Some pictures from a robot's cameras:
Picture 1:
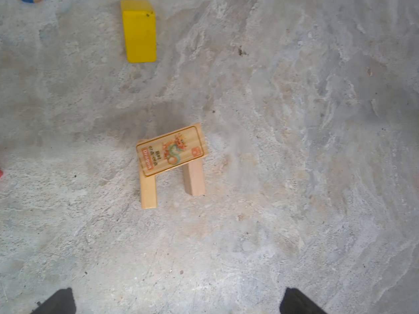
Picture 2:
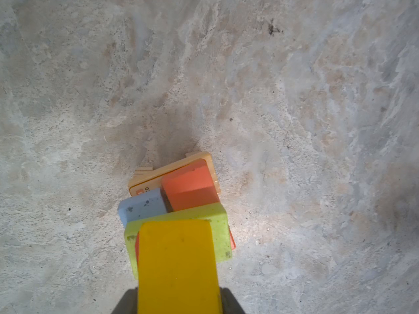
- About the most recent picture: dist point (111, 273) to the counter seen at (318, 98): 239 mm
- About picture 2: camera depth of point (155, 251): 81 mm
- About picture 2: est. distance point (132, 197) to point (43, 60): 120 mm
